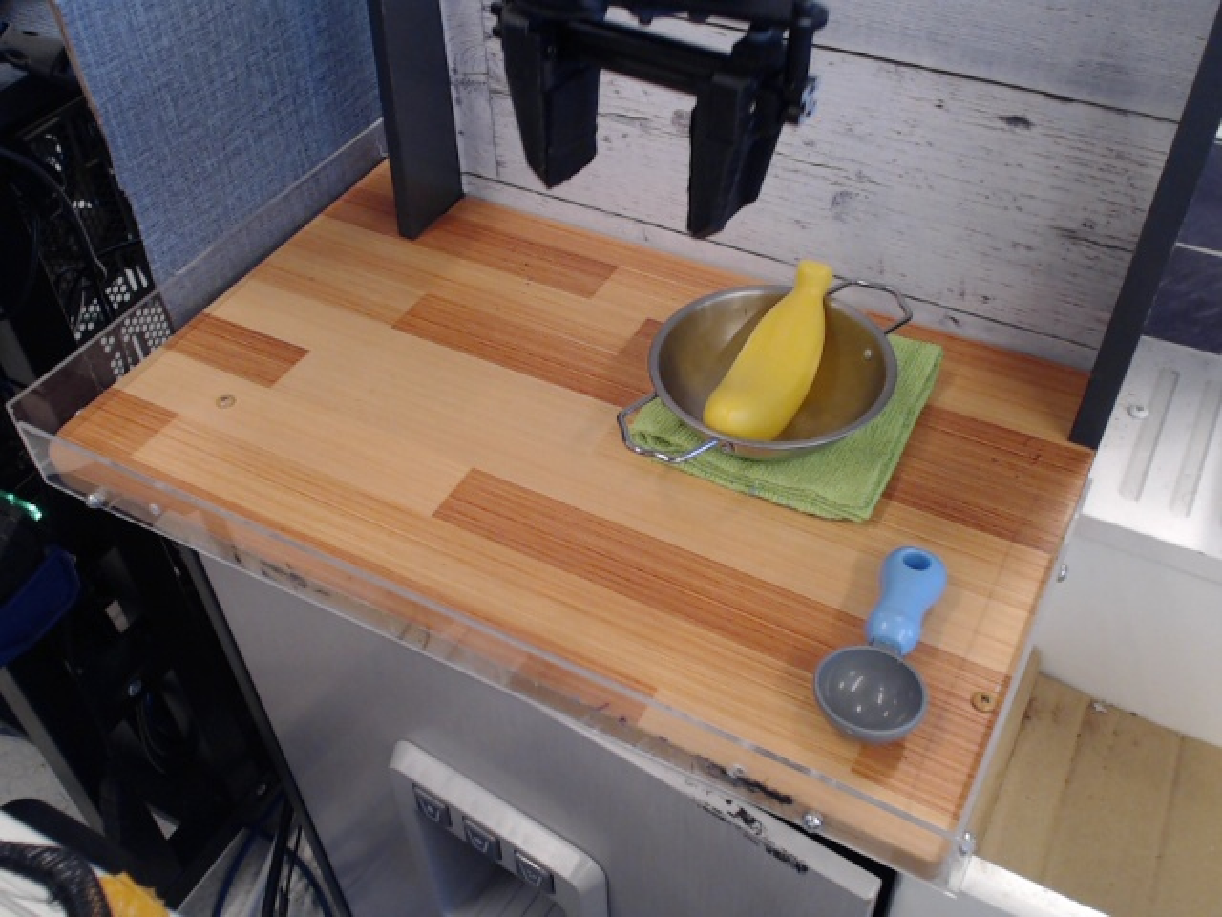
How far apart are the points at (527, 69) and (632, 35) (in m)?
0.03
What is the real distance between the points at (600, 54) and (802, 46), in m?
0.06
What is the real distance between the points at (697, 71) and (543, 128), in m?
0.05
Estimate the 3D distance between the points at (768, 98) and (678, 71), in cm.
2.7
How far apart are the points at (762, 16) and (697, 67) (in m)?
0.03
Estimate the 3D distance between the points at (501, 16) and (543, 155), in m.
0.04
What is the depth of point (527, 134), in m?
0.34
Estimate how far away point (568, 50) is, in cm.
32.9
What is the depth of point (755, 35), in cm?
30.3
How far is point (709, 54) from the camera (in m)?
0.31
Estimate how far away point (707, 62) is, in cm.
30.8
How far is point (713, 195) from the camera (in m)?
0.32
